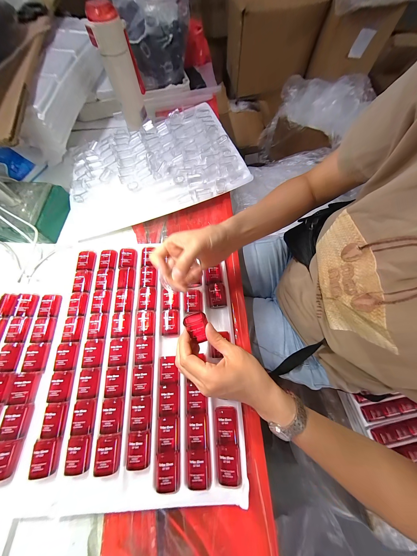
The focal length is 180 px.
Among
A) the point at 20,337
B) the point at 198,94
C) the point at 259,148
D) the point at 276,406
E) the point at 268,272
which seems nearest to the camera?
the point at 276,406

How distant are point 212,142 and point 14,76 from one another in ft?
1.529

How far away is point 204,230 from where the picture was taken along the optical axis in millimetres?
241

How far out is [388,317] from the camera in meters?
0.189

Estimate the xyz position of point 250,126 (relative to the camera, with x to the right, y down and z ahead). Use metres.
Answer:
(0.231, -0.826, 0.995)

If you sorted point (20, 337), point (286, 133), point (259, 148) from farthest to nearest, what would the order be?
1. point (259, 148)
2. point (286, 133)
3. point (20, 337)

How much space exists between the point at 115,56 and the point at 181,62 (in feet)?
0.805

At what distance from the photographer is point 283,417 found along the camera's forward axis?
20.6cm

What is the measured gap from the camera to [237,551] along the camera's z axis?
0.233m

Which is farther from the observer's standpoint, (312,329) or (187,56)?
(187,56)

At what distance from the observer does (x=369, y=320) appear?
0.682ft

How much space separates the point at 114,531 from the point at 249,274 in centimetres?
44.8

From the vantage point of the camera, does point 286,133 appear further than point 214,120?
Yes

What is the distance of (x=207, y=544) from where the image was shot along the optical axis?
0.765 feet

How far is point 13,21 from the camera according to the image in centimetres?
43.3

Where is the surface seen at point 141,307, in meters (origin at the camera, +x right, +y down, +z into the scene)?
(-0.117, 0.051, 0.321)

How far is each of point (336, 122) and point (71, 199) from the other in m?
1.025

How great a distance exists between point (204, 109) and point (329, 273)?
52.1cm

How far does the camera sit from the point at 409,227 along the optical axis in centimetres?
17.2

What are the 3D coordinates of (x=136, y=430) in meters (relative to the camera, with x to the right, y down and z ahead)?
(-0.101, 0.214, 0.257)

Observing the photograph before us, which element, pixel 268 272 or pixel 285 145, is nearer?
pixel 268 272

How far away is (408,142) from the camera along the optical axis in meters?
0.182

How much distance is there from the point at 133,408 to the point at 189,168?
0.464m
